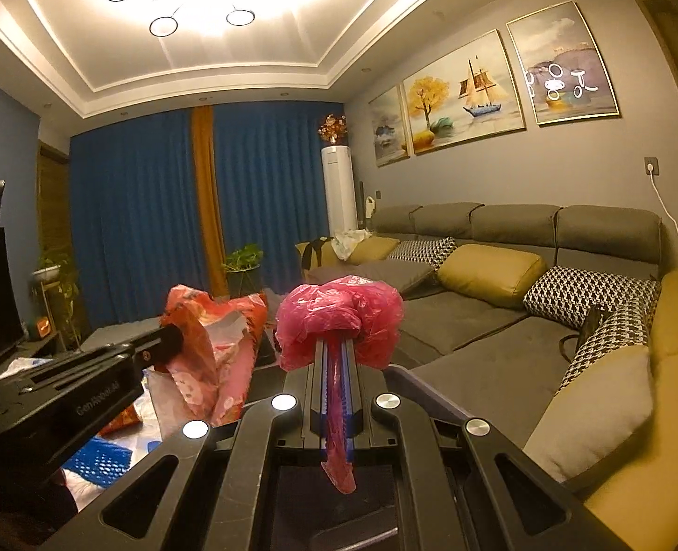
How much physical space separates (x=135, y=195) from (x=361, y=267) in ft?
8.773

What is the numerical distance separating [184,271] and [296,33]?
2.815 m

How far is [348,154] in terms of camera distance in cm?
321.4

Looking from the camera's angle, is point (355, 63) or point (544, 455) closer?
point (544, 455)

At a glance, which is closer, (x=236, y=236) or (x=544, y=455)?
(x=544, y=455)

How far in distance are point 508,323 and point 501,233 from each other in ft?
2.220

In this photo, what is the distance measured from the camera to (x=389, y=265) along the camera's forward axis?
1974 millimetres

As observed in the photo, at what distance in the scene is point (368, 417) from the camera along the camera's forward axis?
0.078 m

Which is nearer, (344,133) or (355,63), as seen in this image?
(355,63)

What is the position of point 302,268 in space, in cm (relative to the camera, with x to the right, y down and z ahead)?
(-35.1, -6.6, 279.9)

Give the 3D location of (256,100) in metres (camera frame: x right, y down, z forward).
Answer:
(-0.993, -2.127, 2.934)

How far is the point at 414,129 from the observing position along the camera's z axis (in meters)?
2.334

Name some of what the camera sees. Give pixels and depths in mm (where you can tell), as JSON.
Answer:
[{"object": "pink plastic bag", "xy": [340, 316], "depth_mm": 126}, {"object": "red bag", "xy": [214, 344]}]

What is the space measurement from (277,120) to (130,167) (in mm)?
1880

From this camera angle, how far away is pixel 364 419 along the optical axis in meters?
0.077

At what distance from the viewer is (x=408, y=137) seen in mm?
2447

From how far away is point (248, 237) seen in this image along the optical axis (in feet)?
10.734

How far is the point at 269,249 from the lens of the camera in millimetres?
3395
